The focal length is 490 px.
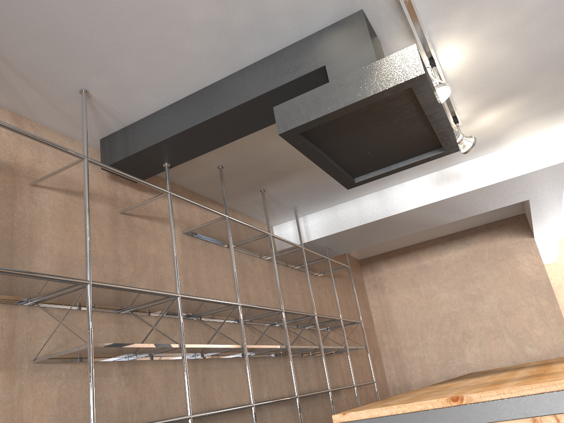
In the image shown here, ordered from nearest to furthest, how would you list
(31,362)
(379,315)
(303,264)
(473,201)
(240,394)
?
(31,362), (240,394), (473,201), (303,264), (379,315)

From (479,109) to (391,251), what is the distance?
12.0ft

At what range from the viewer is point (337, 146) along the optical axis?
81.7 inches

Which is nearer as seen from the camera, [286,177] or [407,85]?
[407,85]

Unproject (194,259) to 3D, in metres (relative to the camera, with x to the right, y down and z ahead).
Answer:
(-0.59, 0.33, 3.31)

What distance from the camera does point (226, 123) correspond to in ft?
7.96

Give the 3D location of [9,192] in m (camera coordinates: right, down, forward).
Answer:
(-1.23, -0.08, 2.21)

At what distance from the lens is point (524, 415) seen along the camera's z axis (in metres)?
1.27

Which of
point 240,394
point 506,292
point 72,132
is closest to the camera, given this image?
point 72,132

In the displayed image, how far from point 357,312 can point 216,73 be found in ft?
14.1

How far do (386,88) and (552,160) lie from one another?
2511 mm

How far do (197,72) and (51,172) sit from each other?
900 millimetres

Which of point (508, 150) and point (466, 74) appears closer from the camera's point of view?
point (466, 74)

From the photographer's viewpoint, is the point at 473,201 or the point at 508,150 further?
the point at 473,201

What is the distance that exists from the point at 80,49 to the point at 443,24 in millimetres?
1631

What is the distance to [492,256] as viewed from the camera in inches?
234

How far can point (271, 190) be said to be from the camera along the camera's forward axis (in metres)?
3.77

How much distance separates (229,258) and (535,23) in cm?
247

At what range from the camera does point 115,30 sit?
1.99 m

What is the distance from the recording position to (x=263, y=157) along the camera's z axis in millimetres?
3239

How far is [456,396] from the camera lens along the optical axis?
1.35 m

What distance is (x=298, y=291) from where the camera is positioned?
4.64m

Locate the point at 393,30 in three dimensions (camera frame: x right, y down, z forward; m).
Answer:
(0.52, -0.84, 2.27)
